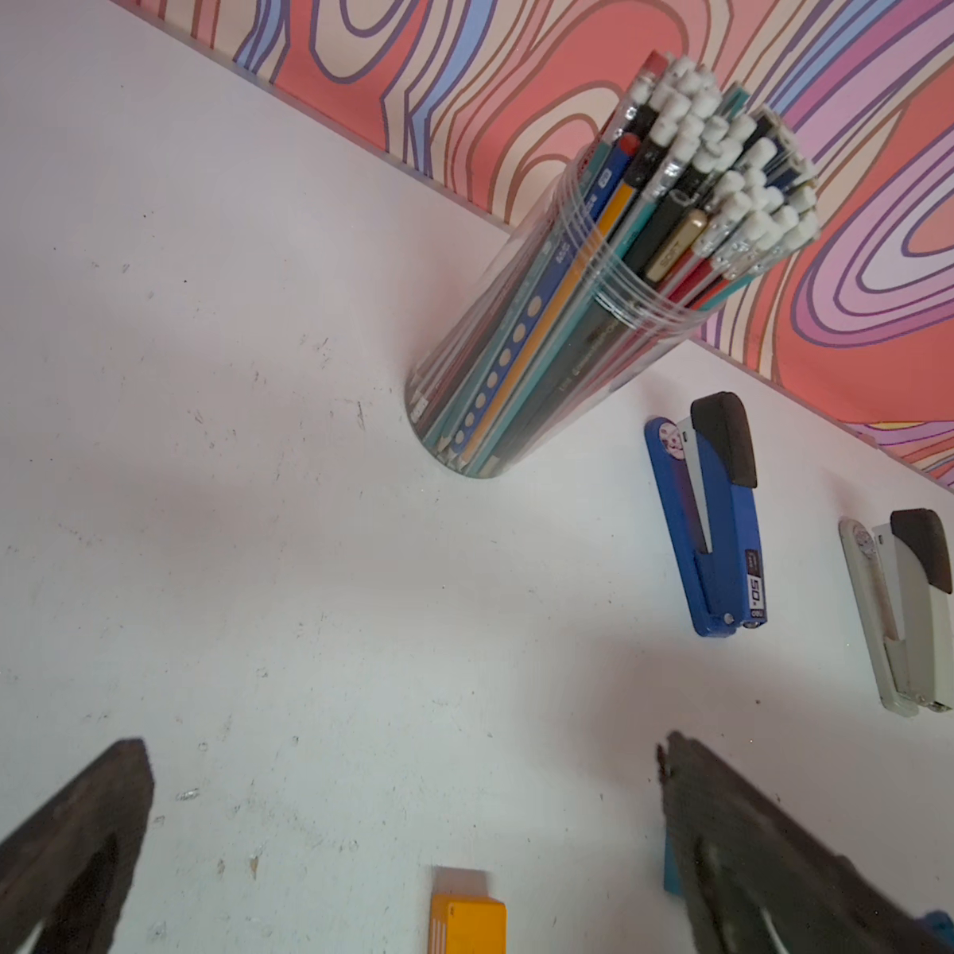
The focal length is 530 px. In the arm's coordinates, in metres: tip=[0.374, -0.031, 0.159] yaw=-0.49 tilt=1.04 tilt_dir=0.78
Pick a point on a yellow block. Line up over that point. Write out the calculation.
Yellow block: pixel (464, 919)
Spot straight below the gripper: (237, 777)
Offset right in the picture ≈ 0.093 m
Offset up in the picture ≈ -0.047 m
Picture right, in the arm's axes = (cos(yaw), sin(yaw)) = (cos(-0.49), sin(-0.49)) = (0.882, -0.471)
Picture up, in the arm's axes = (-sin(yaw), cos(yaw)) = (0.471, 0.882)
Move = offset right · picture right + offset up · picture up = 0.093 · (0.882, -0.471) + (-0.047) · (0.471, 0.882) = (0.060, -0.085) m
Target = tip + move = (0.374, -0.031) + (0.060, -0.085) = (0.434, -0.116) m
Length of the move = √(0.060² + (-0.085)²) = 0.104 m
Lined up already (within 0.02 m)? 0.104 ≥ 0.02, so no
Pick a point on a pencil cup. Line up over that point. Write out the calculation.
Pencil cup: pixel (565, 326)
Spot straight below the gripper: (237, 777)
Offset right in the picture ≈ 0.087 m
Offset up in the picture ≈ 0.151 m
Picture right, in the arm's axes = (cos(yaw), sin(yaw)) = (cos(-0.49), sin(-0.49)) = (0.882, -0.471)
Picture up, in the arm's axes = (-sin(yaw), cos(yaw)) = (0.471, 0.882)
Move = offset right · picture right + offset up · picture up = 0.087 · (0.882, -0.471) + 0.151 · (0.471, 0.882) = (0.148, 0.092) m
Target = tip + move = (0.374, -0.031) + (0.148, 0.092) = (0.522, 0.061) m
Length of the move = √(0.148² + 0.092²) = 0.174 m
Lined up already (within 0.02 m)? 0.174 ≥ 0.02, so no
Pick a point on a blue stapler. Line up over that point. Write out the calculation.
Blue stapler: pixel (703, 448)
Spot straight below the gripper: (237, 777)
Offset right in the picture ≈ 0.276 m
Offset up in the picture ≈ 0.184 m
Picture right, in the arm's axes = (cos(yaw), sin(yaw)) = (cos(-0.49), sin(-0.49)) = (0.882, -0.471)
Picture up, in the arm's axes = (-sin(yaw), cos(yaw)) = (0.471, 0.882)
Move = offset right · picture right + offset up · picture up = 0.276 · (0.882, -0.471) + 0.184 · (0.471, 0.882) = (0.330, 0.032) m
Target = tip + move = (0.374, -0.031) + (0.330, 0.032) = (0.704, 0.001) m
Length of the move = √(0.330² + 0.032²) = 0.332 m
Lined up already (within 0.02 m)? 0.332 ≥ 0.02, so no
